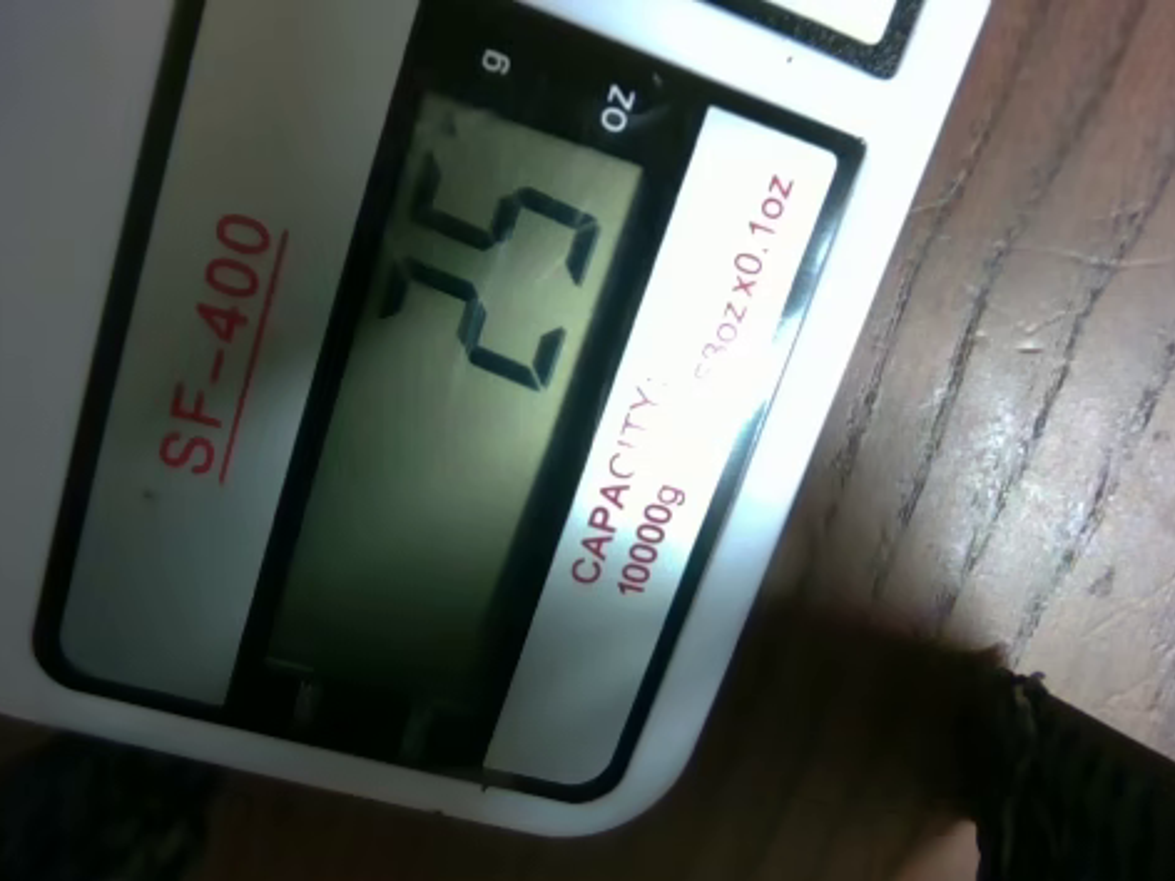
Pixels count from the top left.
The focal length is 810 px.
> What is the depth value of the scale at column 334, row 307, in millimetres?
70 mm
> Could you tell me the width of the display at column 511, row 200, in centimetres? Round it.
2 cm
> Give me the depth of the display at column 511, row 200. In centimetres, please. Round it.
7 cm
